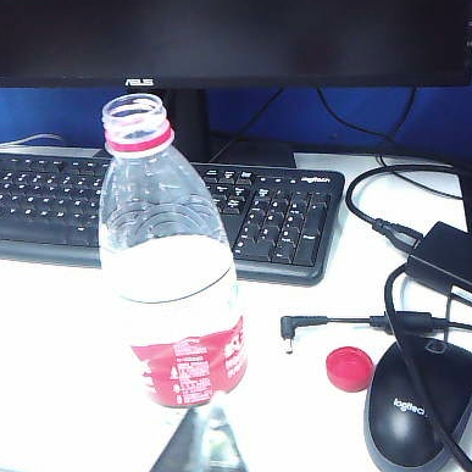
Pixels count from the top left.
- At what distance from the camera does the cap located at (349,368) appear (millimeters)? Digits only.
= 393
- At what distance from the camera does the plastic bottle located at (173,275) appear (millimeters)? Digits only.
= 291
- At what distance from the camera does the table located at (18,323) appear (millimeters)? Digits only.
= 477
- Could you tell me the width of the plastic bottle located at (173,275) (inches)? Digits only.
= 2.7
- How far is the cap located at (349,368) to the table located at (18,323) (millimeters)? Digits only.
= 282
